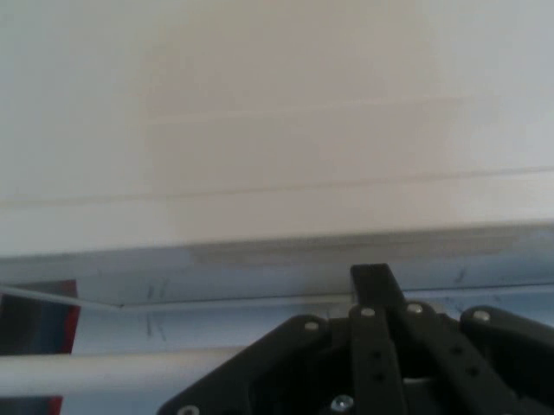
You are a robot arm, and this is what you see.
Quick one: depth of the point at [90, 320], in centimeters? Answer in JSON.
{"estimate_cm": 51.1}
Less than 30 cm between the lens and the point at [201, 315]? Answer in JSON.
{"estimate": false}
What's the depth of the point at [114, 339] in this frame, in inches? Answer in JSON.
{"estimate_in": 19.8}
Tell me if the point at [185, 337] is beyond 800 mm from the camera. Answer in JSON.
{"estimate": false}
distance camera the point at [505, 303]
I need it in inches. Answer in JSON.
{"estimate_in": 18.4}
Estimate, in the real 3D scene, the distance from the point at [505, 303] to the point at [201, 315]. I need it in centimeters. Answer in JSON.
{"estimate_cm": 27.7}
